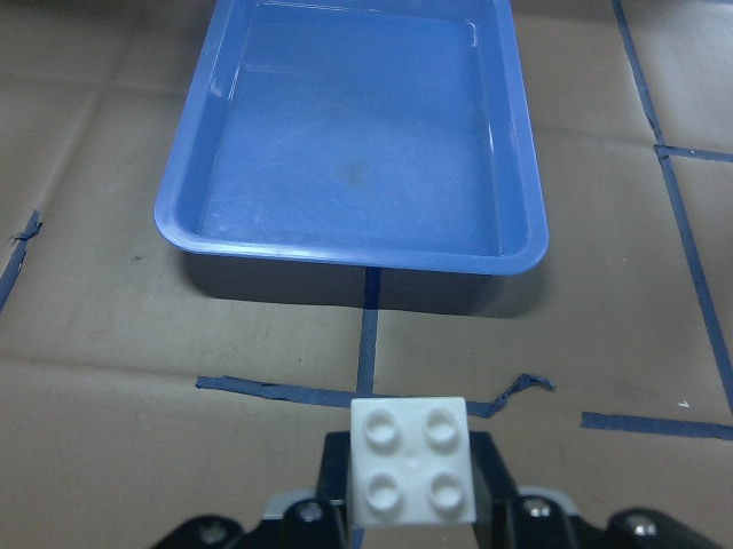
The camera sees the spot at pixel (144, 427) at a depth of 31 cm.
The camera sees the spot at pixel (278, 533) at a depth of 10 cm.
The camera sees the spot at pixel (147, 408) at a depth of 31 cm.
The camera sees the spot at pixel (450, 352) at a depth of 34 cm.
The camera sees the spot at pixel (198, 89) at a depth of 41 cm.
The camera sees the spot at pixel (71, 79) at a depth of 45 cm.
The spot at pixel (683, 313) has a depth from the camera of 37 cm.
